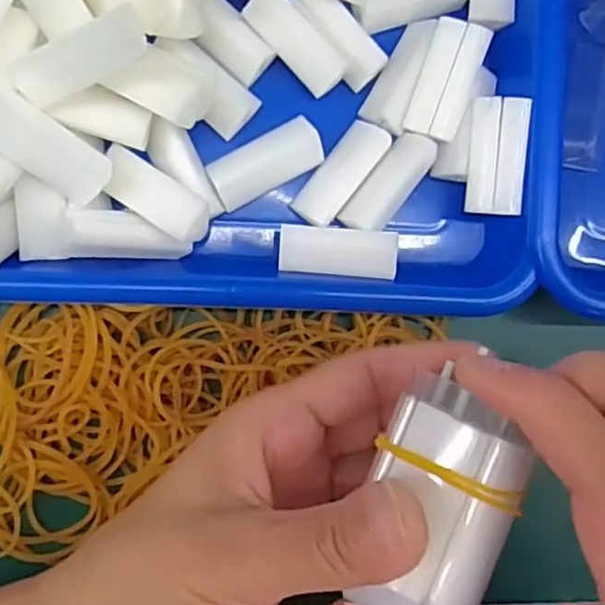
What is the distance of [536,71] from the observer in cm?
25.1

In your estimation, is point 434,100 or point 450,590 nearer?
point 450,590

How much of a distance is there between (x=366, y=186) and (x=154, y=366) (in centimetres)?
11.0

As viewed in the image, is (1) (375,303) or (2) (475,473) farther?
(1) (375,303)

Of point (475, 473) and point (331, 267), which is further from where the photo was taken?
point (331, 267)

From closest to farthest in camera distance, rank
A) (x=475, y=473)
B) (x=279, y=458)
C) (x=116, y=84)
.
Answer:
(x=475, y=473), (x=279, y=458), (x=116, y=84)

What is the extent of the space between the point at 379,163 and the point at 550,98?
0.068 meters

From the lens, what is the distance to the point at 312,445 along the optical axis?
0.206 meters

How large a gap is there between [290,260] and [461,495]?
116 millimetres

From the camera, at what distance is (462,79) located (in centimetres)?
25.5

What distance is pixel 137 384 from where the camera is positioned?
248 mm

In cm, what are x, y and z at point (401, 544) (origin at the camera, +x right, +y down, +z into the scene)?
(2.1, 5.3, 14.6)

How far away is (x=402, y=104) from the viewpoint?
0.853 feet

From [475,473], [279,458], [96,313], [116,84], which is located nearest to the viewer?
[475,473]

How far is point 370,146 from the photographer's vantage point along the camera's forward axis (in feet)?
0.859

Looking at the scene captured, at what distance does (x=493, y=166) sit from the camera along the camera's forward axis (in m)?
0.254

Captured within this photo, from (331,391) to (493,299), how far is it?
0.282ft

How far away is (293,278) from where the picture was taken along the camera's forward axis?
0.834 ft

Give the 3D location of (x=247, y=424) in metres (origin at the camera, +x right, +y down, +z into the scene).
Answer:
(-0.017, 0.037, 0.199)

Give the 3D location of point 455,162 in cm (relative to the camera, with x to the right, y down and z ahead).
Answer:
(6.1, -5.6, 26.2)

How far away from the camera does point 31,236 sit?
0.775 ft
